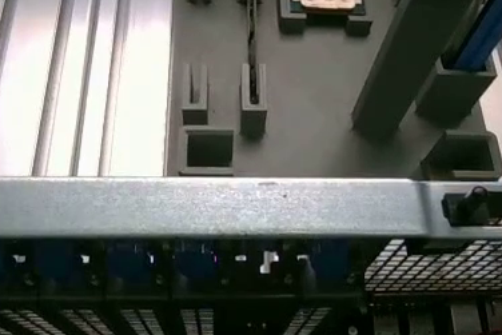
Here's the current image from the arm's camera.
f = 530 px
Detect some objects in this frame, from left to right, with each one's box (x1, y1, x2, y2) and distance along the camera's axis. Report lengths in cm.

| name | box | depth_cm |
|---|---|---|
| gray rectangular block | [179, 125, 234, 176] | 31.2 |
| gray rectangular block | [182, 63, 210, 125] | 33.9 |
| gray rectangular block | [239, 64, 268, 139] | 32.5 |
| gray rectangular block | [415, 59, 497, 127] | 34.3 |

